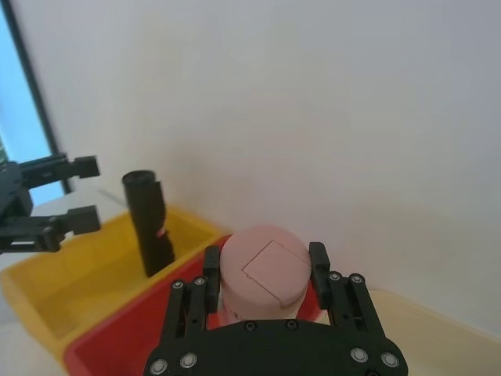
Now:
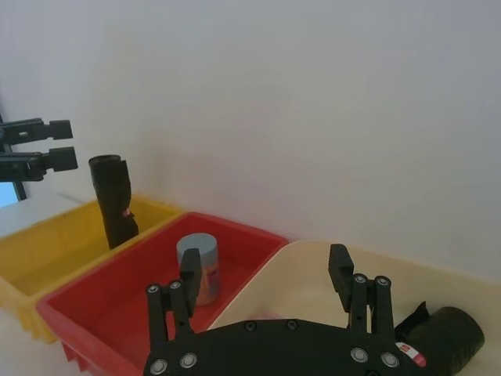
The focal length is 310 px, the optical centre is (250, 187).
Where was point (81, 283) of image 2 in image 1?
[110, 327]
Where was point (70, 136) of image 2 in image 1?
[97, 174]
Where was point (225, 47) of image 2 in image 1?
[277, 58]
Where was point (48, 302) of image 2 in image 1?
[75, 351]
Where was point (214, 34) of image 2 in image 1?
[264, 42]
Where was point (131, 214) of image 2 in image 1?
[166, 232]
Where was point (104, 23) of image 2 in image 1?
[140, 20]
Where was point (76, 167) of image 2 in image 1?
[98, 228]
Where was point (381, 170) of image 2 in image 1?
[469, 229]
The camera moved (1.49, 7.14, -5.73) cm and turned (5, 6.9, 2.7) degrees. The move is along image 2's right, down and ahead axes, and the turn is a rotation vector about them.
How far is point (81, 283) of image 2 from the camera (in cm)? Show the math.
Same point in image 1: (110, 327)
Lens distortion: small
Corrected for the turn = (110, 327) rotated by (-5, -6.9, -2.7) degrees = (62, 380)
Parallax in y = 380 - 283 = 97 px
Pixels from centre = 380 - 187 = 193 px
Depth = (focal length * move down - pixels from centre * move ahead) / parallax = (310 * 7.14 - 193 * (-5.73)) / 97 = (2213.4 - (-1105.89)) / 97 = 3319.29 / 97 = 34.2 cm
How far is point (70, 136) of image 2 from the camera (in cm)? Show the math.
Same point in image 1: (97, 174)
Lens distortion: small
Corrected for the turn = (97, 174) rotated by (-5, -6.9, -2.7) degrees = (47, 210)
Parallax in y = 210 - 136 = 74 px
Pixels from centre = 210 - 187 = 23 px
Depth = (focal length * move down - pixels from centre * move ahead) / parallax = (310 * 7.14 - 23 * (-5.73)) / 74 = (2213.4 - (-131.79)) / 74 = 2345.19 / 74 = 31.7 cm
